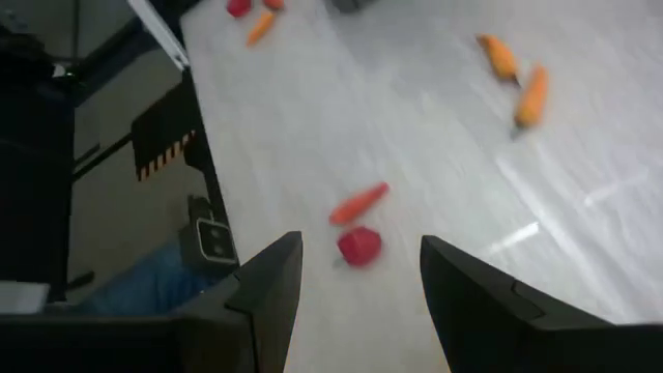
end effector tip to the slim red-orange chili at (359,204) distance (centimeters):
18
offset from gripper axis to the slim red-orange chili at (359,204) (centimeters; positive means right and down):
1, 6
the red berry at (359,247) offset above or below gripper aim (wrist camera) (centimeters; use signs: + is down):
8
